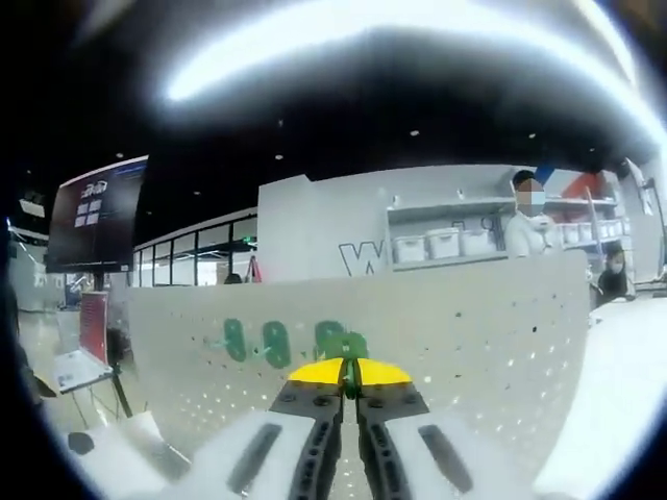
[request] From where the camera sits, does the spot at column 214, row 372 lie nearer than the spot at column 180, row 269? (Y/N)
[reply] Y
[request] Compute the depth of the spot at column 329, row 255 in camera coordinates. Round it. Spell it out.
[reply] two hundred seventy-nine centimetres
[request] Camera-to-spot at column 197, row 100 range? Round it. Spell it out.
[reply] one hundred thirty-one centimetres
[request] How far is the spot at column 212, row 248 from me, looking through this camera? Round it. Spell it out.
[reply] three hundred ninety-seven centimetres
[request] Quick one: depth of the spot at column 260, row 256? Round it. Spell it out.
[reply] two hundred eighty-two centimetres
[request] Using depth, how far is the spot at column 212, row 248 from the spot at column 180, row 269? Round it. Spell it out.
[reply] one hundred twenty-four centimetres
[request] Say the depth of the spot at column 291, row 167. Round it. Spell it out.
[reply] two hundred sixty-eight centimetres
